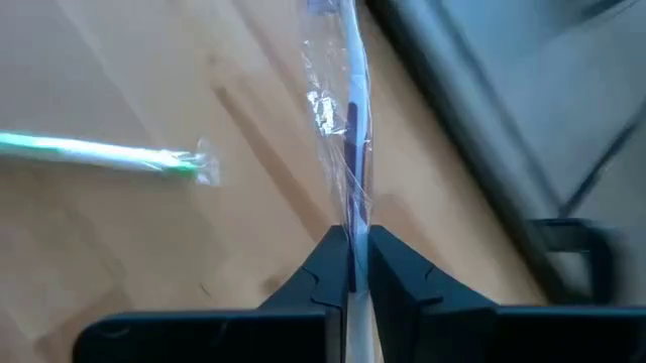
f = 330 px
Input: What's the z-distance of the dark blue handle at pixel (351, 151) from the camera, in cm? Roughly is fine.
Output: 10
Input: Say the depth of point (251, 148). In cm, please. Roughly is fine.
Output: 19
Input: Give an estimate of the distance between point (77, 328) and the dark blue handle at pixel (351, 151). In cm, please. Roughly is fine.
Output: 15
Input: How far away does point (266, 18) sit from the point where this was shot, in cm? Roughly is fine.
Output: 21
